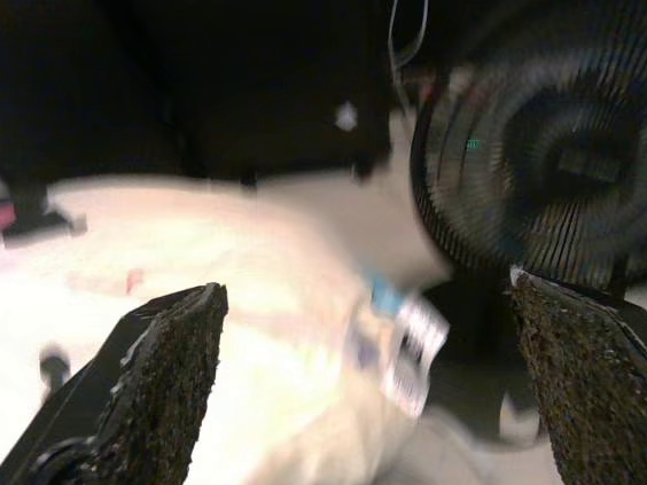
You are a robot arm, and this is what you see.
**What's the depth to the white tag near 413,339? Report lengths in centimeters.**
36.7 cm.

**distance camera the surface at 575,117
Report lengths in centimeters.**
42.8 cm.

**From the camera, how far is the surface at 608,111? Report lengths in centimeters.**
42.2 cm.

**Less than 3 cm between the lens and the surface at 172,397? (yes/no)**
No.

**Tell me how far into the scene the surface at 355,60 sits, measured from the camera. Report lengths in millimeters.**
923 mm.

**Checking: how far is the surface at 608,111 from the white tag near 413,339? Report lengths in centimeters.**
27.7 cm.

